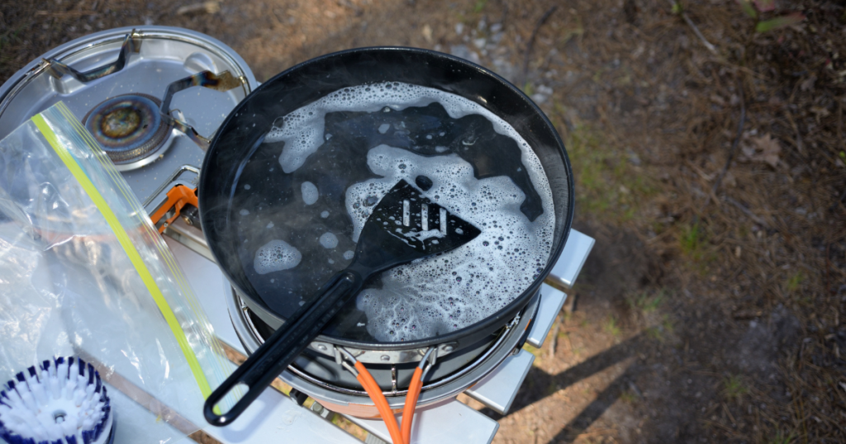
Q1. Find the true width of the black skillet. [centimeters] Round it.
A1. 27 centimetres

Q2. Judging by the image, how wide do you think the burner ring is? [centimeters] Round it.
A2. 7 centimetres

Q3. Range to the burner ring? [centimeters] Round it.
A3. Estimated at 48 centimetres.

